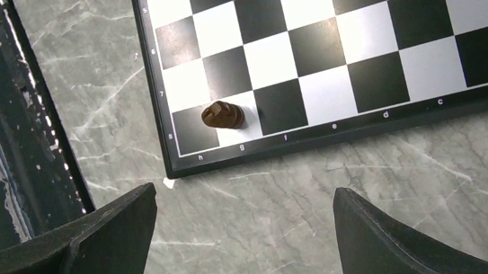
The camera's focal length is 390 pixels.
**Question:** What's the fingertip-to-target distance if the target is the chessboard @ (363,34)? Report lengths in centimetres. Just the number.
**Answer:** 14.6

